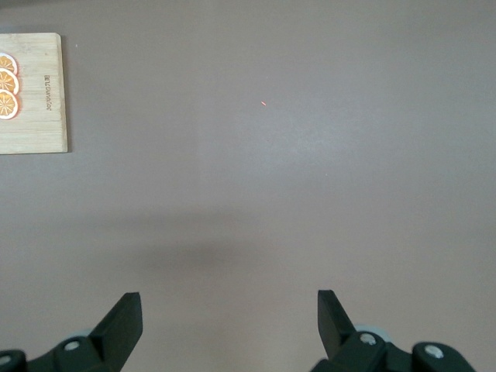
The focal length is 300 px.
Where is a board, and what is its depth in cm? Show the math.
Location: (33, 127)
Edge pixels: (33, 33), (33, 153)
Size in pixels = 153 - 33 = 120 px
True size: about 23.7 cm
Depth = focal length * true size / size in pixels = 300 * 23.7 / 120 = 59.2 cm
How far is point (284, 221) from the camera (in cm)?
63.2
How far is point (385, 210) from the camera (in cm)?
62.8
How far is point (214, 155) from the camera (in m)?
0.62
